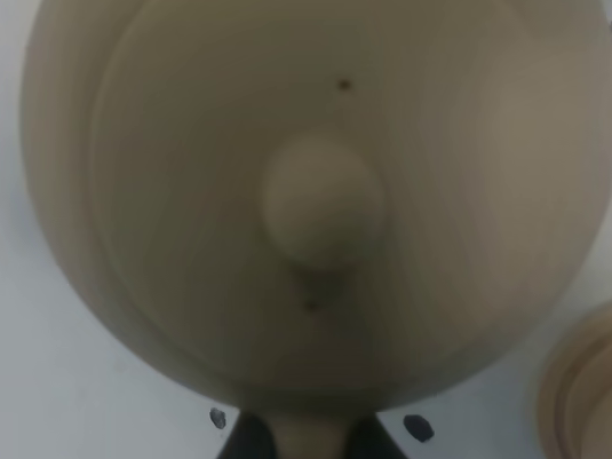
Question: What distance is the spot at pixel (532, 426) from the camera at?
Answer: 0.204 m

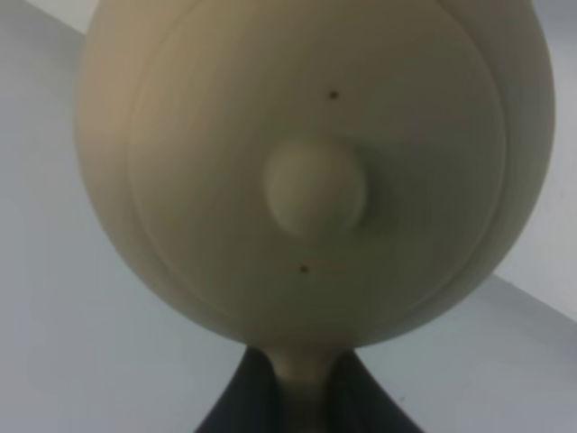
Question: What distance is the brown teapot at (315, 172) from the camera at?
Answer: 0.086 m

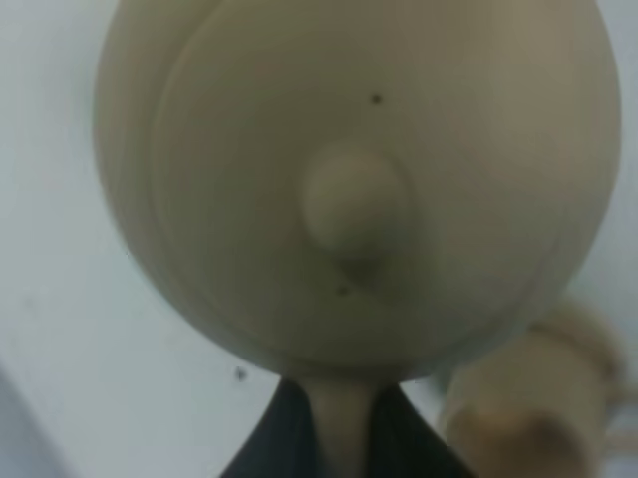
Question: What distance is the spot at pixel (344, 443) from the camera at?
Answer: 0.100 m

